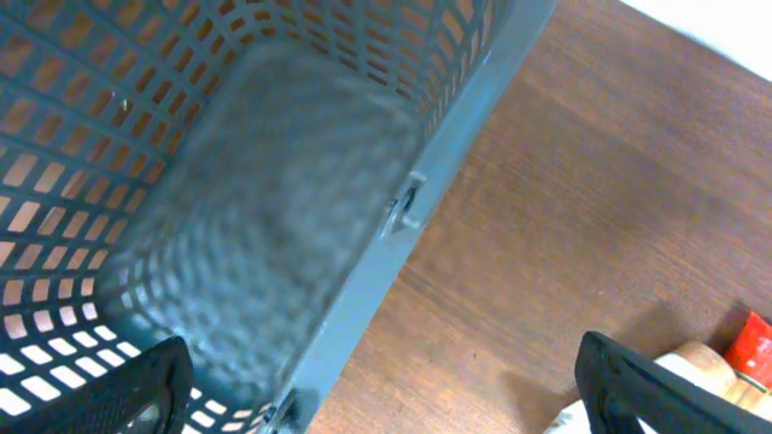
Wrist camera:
**Question:** Project the fingertip-to-basket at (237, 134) vector onto the approach axis: how long is it, in centimeters? Roughly is fine. Leave out the unit.
**Answer:** 35

**Question:** Should the jaws be shifted right to match up with the basket?
**Answer:** no

